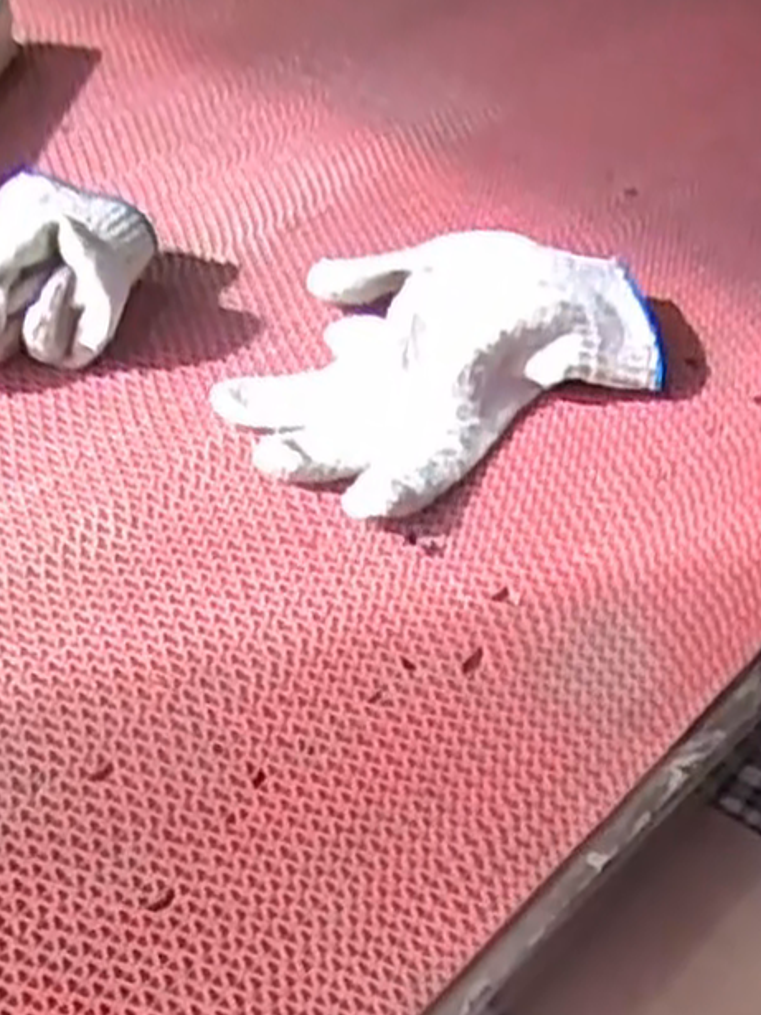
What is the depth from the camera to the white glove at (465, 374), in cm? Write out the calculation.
Edge pixels: (251, 460), (628, 273)
Physical span across the view ≈ 16.6 cm
Span in pixels = sqrt((628 - 251)^2 + (460 - 273)^2) = 421 px
Focal length ≈ 1310 px
Depth = focal length * physical span / span in pixels = 1310 * 16.6 / 421 = 51.7 cm
